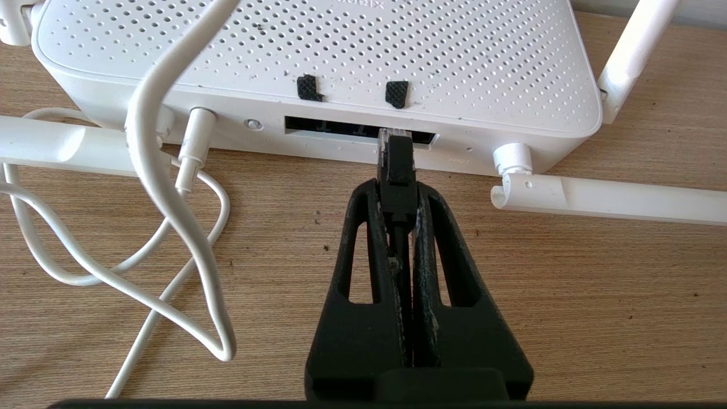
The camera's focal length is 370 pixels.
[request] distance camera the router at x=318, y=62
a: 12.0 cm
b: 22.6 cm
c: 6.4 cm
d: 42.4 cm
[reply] a
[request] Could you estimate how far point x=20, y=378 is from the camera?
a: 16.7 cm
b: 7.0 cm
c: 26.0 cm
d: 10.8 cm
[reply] d
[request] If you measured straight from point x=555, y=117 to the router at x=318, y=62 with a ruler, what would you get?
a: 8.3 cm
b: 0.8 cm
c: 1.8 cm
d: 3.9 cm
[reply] a
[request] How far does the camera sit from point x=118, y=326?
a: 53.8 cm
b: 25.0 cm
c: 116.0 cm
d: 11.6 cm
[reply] d
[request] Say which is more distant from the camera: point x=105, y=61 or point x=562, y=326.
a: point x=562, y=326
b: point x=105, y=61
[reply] a
